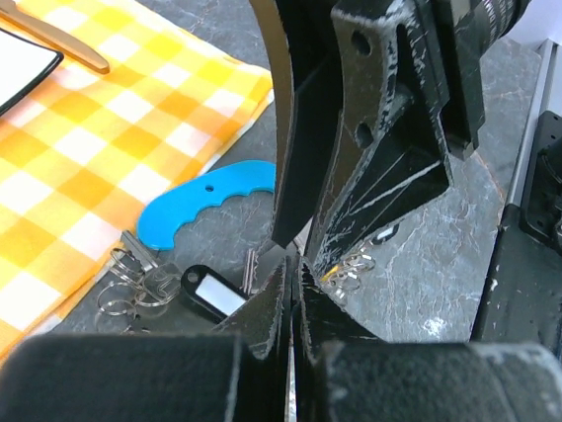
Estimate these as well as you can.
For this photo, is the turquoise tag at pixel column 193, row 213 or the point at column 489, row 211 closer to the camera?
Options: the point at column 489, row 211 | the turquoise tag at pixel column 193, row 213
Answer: the turquoise tag at pixel column 193, row 213
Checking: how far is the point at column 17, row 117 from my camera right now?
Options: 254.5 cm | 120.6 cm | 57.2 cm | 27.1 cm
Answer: 27.1 cm
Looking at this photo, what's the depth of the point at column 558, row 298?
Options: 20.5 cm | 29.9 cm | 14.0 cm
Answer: 29.9 cm
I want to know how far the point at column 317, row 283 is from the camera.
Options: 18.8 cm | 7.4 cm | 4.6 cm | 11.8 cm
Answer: 11.8 cm
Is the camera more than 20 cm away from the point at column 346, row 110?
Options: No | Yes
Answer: No
